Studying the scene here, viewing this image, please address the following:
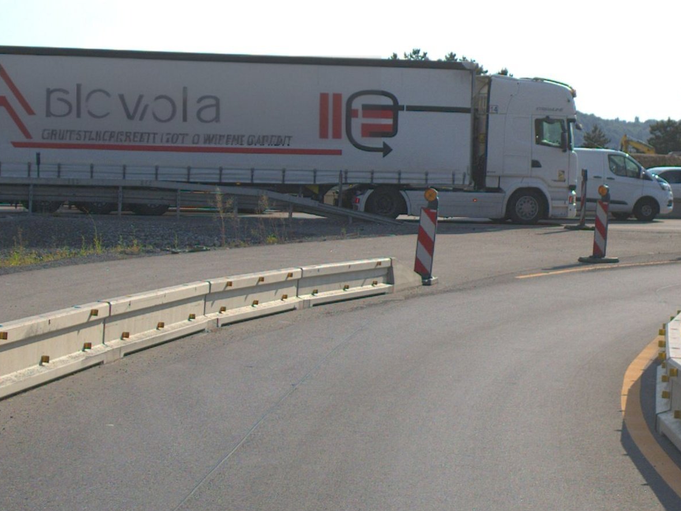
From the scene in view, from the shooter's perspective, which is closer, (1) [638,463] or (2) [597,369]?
(1) [638,463]

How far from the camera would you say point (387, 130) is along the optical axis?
49090 millimetres

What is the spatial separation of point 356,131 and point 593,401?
110 feet

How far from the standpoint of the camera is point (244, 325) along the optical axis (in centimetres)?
2164

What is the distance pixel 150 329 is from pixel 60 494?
819 cm

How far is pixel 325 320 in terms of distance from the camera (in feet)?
76.1

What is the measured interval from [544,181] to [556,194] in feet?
1.53

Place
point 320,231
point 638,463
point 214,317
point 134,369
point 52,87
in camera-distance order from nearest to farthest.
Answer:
point 638,463
point 134,369
point 214,317
point 320,231
point 52,87

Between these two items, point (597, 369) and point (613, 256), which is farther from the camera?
point (613, 256)

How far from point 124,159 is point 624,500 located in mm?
38149

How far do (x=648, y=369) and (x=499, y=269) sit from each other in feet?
52.9

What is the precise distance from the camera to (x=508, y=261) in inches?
1459

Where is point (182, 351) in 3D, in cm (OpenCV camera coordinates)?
(-147, 89, 1839)

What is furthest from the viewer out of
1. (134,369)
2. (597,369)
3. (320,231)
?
(320,231)

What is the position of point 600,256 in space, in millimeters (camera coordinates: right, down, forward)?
(5023, 19, 38261)

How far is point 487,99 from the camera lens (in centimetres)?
4968

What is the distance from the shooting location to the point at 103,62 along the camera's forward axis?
47.5m

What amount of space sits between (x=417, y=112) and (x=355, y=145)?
177 cm

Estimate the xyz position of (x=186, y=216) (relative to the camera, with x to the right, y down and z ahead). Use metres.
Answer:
(-3.56, -0.90, 45.65)

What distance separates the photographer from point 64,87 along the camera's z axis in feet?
155

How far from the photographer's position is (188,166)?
48095 mm

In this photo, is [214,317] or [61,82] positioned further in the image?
[61,82]

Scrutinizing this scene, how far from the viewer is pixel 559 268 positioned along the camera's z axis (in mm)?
35931
